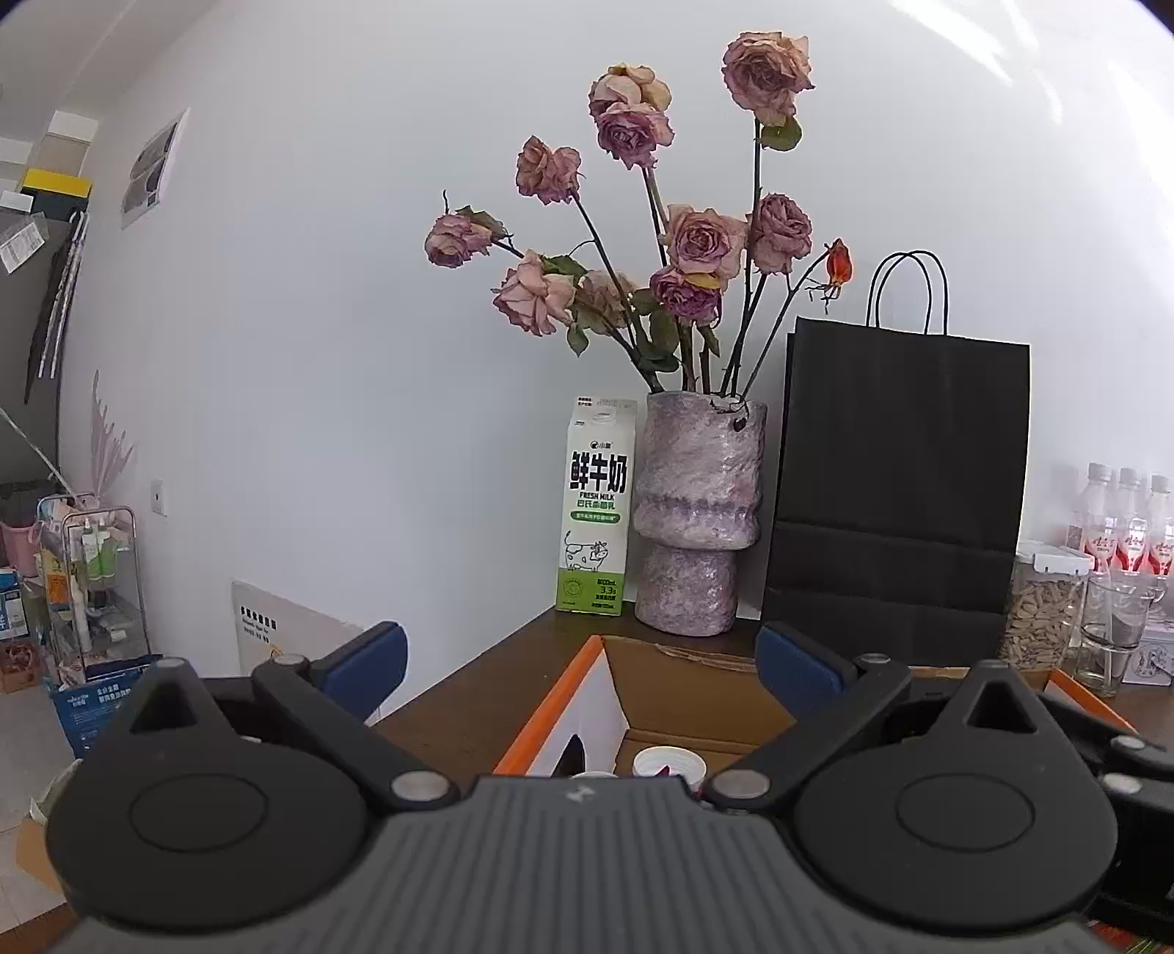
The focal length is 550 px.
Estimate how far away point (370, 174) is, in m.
0.771
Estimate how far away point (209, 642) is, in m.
1.056
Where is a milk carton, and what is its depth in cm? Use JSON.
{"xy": [601, 435], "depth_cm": 57.1}
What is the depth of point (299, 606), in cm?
90.4
